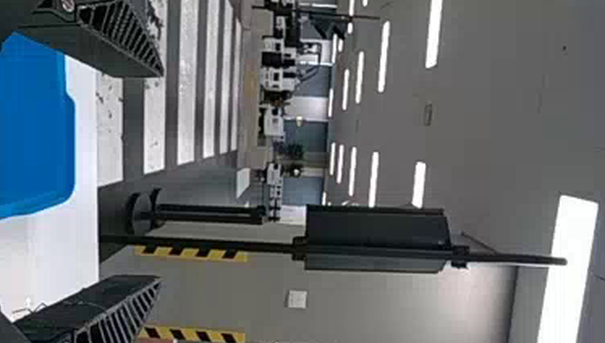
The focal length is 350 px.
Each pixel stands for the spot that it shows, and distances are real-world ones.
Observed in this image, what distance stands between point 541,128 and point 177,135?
113.84 inches

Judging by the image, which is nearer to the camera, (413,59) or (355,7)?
(413,59)

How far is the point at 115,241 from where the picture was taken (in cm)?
164.8

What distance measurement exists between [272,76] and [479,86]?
22.680 ft

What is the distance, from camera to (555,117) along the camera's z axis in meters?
2.26

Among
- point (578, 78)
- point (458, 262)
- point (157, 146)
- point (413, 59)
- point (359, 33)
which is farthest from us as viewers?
point (359, 33)

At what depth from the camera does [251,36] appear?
697.5 cm

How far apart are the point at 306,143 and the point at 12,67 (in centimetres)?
1101.7

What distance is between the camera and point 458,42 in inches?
147.24

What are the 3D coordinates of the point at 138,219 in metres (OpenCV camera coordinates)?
(-1.151, 0.335, 2.400)

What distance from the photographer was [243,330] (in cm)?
249.7

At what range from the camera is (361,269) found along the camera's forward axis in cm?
184.2

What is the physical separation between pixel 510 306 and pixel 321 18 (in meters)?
5.94

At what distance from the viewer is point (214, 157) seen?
4.81 metres

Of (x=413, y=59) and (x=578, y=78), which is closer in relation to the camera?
(x=578, y=78)

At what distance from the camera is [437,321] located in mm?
2530

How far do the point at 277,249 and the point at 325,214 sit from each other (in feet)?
0.99

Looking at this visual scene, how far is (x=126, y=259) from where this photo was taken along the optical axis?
2.29 m

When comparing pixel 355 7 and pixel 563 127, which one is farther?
pixel 355 7

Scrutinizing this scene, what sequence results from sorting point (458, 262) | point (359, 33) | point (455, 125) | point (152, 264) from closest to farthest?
point (458, 262) → point (152, 264) → point (455, 125) → point (359, 33)

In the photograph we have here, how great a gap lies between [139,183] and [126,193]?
20.9 cm

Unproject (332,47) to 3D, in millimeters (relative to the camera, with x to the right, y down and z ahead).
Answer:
(907, -3794, 10806)

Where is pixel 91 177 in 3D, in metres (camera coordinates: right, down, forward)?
(-0.353, 0.010, 0.570)
